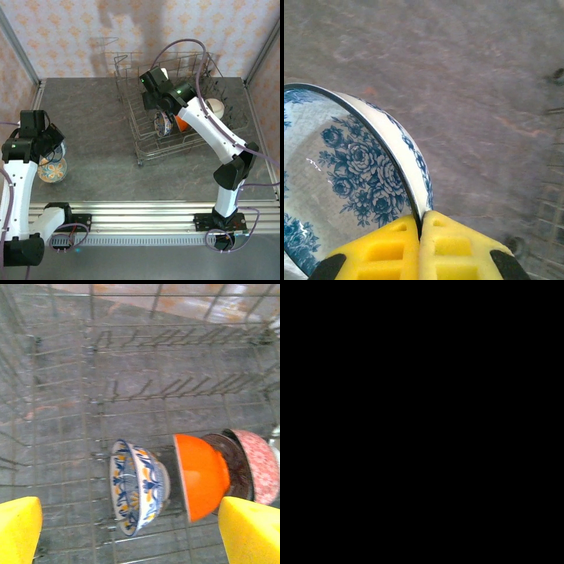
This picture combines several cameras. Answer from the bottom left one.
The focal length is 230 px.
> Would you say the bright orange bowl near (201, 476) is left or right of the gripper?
right
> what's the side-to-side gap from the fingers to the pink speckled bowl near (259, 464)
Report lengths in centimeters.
right by 15.0 cm
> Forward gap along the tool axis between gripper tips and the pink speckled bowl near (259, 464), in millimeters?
147 mm
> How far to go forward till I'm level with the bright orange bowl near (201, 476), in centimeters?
13.9 cm
